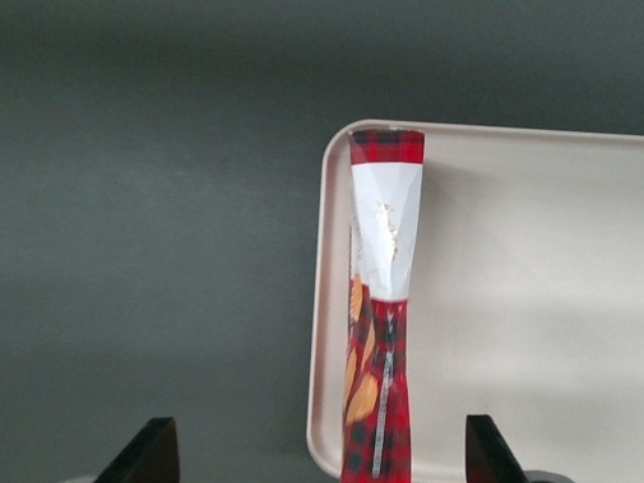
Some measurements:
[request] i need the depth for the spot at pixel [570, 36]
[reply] Approx. 34.9 cm.
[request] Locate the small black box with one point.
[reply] Not visible.
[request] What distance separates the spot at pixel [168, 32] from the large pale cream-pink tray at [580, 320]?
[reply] Approx. 37.4 cm.
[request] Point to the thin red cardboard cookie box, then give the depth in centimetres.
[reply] [379, 320], 26.3 cm
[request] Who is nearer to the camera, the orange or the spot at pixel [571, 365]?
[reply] Not in view.
